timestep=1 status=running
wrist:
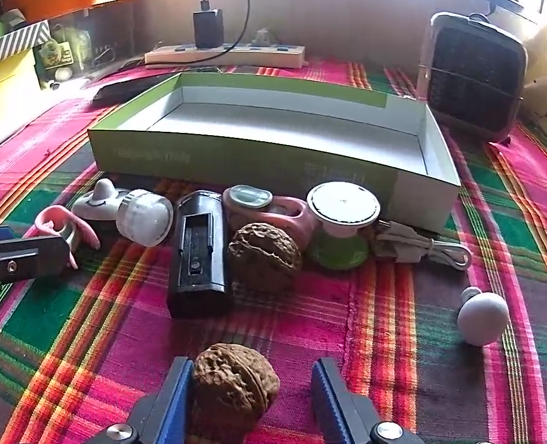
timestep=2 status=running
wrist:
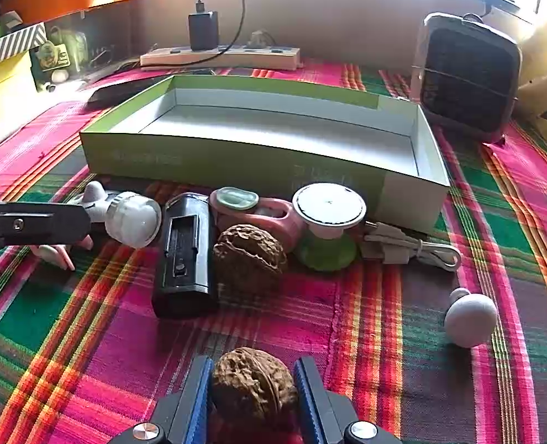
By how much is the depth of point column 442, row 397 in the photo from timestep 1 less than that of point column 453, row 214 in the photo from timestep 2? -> 9.9 cm
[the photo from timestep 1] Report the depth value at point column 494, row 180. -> Approximately 26.0 cm
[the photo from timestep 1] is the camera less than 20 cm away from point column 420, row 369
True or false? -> True
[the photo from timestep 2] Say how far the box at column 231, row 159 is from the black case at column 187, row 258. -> Approximately 7.6 cm
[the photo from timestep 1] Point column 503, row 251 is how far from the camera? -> Approximately 18.4 cm
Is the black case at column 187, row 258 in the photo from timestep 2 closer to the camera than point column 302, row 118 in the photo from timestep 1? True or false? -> True
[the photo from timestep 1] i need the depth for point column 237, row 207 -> Approximately 16.9 cm
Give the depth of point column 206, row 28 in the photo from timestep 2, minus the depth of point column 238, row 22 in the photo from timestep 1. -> -11.3 cm
